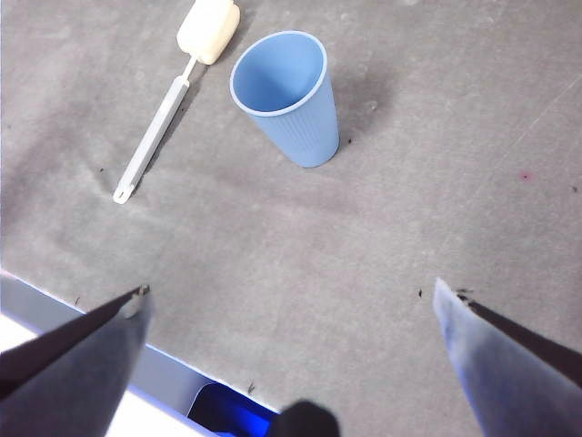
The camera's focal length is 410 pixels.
The three-part move needed to put the fingertips on the blue ribbed cup located at (279, 77) is 2 centimeters to the left, 6 centimeters up and 28 centimeters forward.
